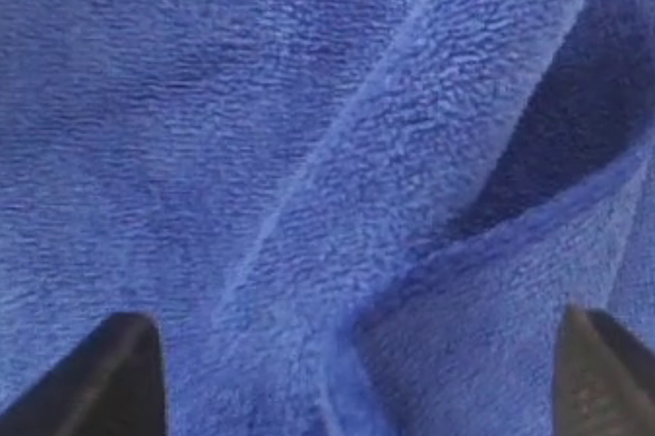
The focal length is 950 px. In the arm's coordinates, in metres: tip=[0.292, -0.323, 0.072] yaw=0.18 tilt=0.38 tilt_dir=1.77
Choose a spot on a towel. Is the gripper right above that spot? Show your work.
Towel: at (342, 41)
Spot straight below the gripper: (357, 323)
Error right in the image ≈ -0.003 m
Error up in the image ≈ 0.046 m
Image right, in the arm's axes = (cos(yaw), sin(yaw)) = (cos(0.18), sin(0.18)) = (0.984, 0.179)
Image up, in the arm's axes = (-sin(yaw), cos(yaw)) = (-0.179, 0.984)
Move = error right * image right + error up * image up = -0.003 * (0.984, 0.179) + 0.046 * (-0.179, 0.984) = (-0.011, 0.045) m
New position = tip + move = (0.292, -0.323) + (-0.011, 0.045) = (0.281, -0.278) m
Length of the move = sqrt((-0.011)^2 + 0.045^2) = 0.046 m
Lined up (within 0.02 m)? 0.046 >= 0.02, so no
